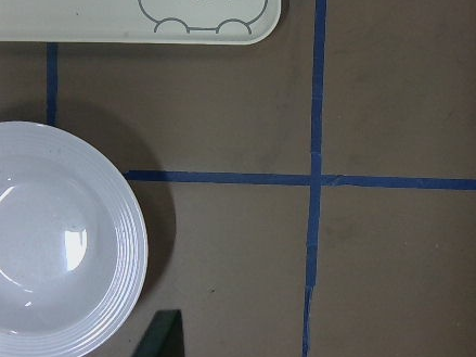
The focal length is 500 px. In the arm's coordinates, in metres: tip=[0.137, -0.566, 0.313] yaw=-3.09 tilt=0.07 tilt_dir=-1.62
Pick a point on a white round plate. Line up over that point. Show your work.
White round plate: at (47, 234)
Where the gripper would land: (308, 191)
Error right in the image ≈ -0.243 m
Error up in the image ≈ -0.036 m
Image right, in the arm's axes = (cos(yaw), sin(yaw)) = (cos(-3.09), sin(-3.09)) = (-0.999, -0.052)
Image up, in the arm's axes = (-sin(yaw), cos(yaw)) = (0.052, -0.999)
Move = error right × image right + error up × image up = -0.243 × (-0.999, -0.052) + (-0.036) × (0.052, -0.999) = (0.241, 0.049) m
Goal = tip + move = (0.137, -0.566) + (0.241, 0.049) = (0.378, -0.517) m
Distance to move = √(0.241² + 0.049²) = 0.246 m
Lined up before the move (within 0.02 m)? 0.246 ≥ 0.02, so no
